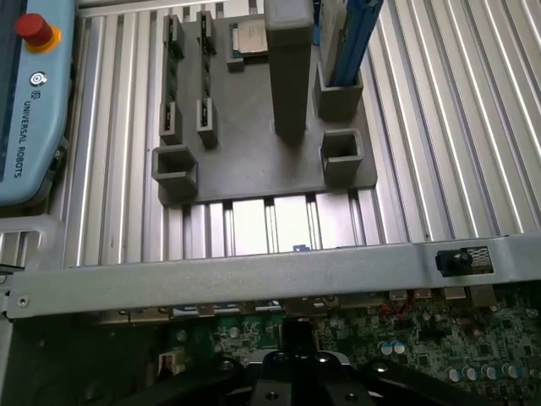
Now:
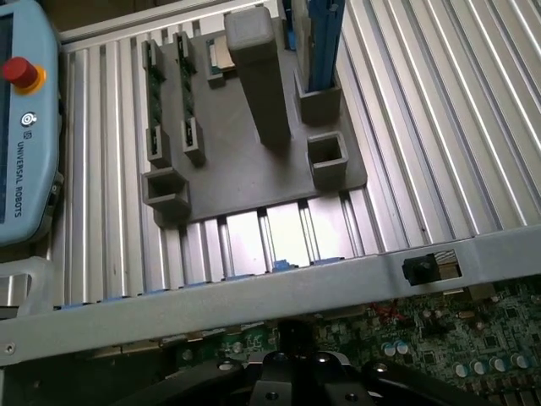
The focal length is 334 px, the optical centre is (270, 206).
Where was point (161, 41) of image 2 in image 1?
[182, 19]
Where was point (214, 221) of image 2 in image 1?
[219, 205]
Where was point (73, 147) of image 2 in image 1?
[81, 114]
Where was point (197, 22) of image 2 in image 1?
[221, 4]
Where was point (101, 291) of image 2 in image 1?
[95, 262]
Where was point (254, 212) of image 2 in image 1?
[261, 201]
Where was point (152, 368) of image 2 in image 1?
[146, 345]
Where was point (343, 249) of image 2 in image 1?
hidden
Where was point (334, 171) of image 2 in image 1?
[346, 168]
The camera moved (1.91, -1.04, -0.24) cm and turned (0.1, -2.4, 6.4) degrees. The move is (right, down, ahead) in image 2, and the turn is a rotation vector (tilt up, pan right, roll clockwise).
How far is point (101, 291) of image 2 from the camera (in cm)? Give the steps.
In image 1: (95, 262)
Lens distortion: small
Corrected for the turn = (95, 262) rotated by (-0.1, 2.4, -6.4) degrees = (120, 279)
Shift in x = 120 - 101 = 19 px
Pixels from centre = 120 - 270 = -150 px
Depth = (focal length * move right - pixels from centre * move ahead) / shift = (334 * 1.91 - (-150) * (-0.24)) / 19 = (637.94 - 36) / 19 = 601.94 / 19 = 31.7 cm
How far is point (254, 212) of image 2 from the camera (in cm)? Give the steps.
In image 1: (261, 201)
Lens distortion: small
Corrected for the turn = (261, 201) rotated by (-0.1, 2.4, -6.4) degrees = (274, 202)
Shift in x = 274 - 254 = 20 px
Pixels from centre = 274 - 270 = 4 px
Depth = (focal length * move right - pixels from centre * move ahead) / shift = (334 * 1.91 - 4 * (-0.24)) / 20 = (637.94 - (-0.96)) / 20 = 638.9 / 20 = 31.9 cm
